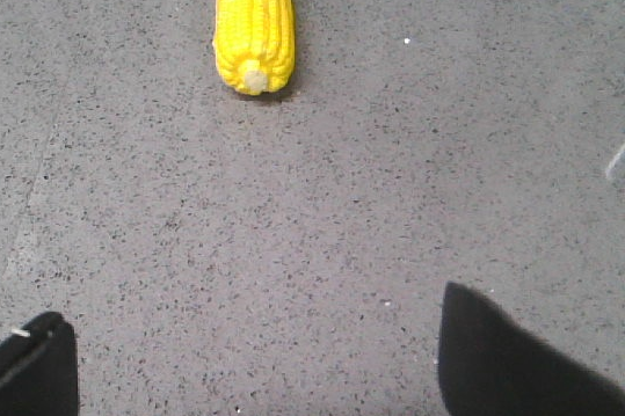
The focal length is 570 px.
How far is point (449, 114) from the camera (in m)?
0.357
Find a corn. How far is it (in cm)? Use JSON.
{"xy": [255, 15], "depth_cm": 34.6}
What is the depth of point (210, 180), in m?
0.332
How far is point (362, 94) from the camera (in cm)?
36.8
